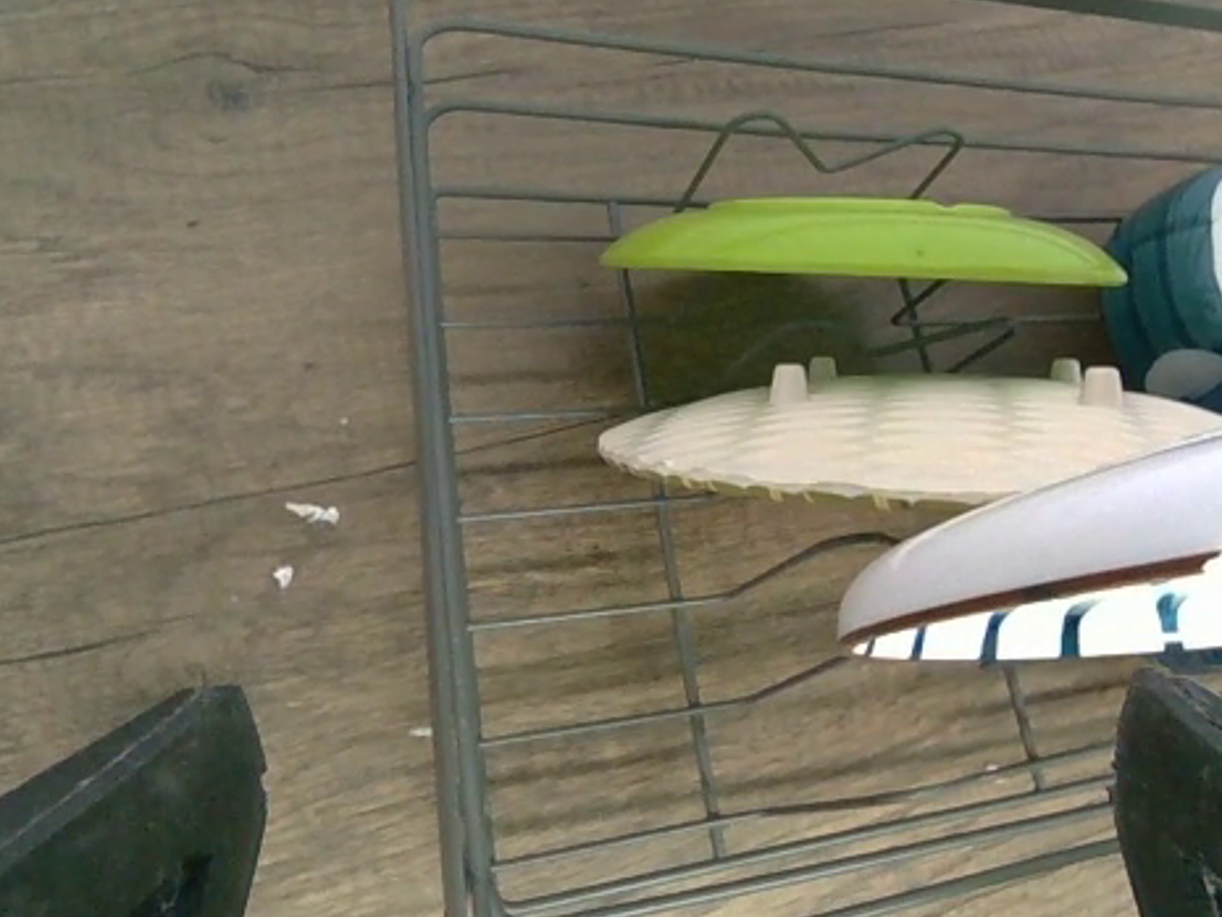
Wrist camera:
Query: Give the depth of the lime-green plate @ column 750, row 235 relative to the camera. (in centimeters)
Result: About 25 cm.
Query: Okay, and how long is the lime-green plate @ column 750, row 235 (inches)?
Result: About 5 in.
